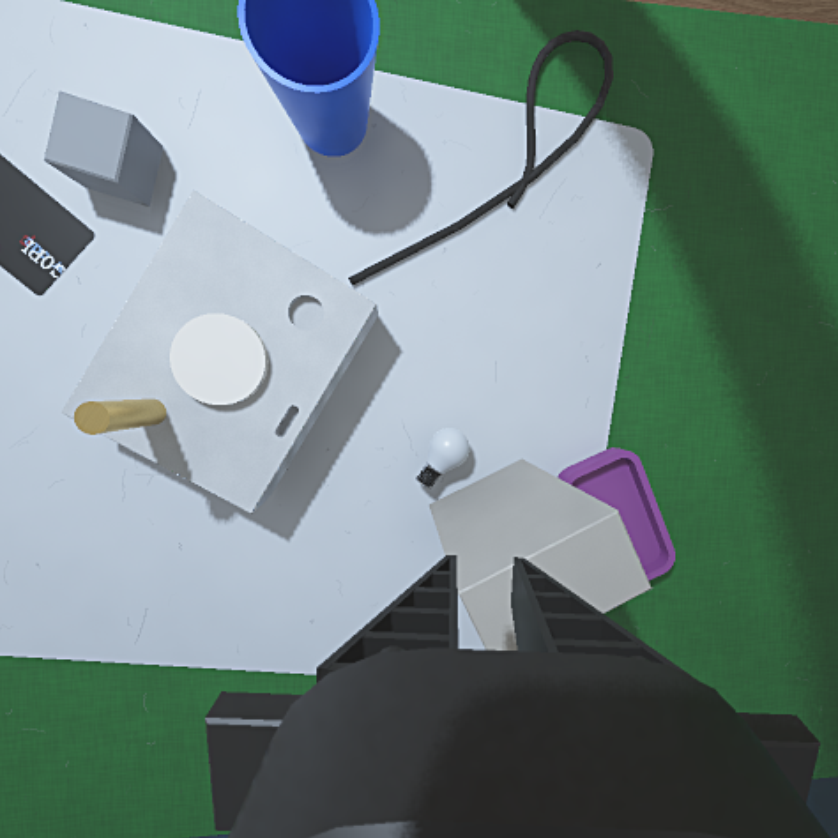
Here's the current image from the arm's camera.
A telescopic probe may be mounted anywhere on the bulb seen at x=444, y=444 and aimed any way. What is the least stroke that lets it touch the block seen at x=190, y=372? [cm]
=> 7.4 centimeters
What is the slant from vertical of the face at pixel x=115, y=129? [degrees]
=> 89°
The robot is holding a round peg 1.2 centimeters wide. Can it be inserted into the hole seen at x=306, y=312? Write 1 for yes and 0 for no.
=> 1
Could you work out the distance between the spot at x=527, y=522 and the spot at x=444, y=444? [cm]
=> 9.9 centimeters
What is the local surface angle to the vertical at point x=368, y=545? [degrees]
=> 90°
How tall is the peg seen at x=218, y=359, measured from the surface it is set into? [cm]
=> 0.7 centimeters
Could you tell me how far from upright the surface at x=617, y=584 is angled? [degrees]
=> 90°
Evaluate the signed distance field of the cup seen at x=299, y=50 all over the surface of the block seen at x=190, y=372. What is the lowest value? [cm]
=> 6.5 centimeters
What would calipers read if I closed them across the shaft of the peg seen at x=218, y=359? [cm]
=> 5.2 centimeters
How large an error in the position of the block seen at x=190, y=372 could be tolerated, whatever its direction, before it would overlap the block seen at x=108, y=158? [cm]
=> 3.9 centimeters
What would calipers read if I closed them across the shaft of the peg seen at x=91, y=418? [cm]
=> 1.5 centimeters
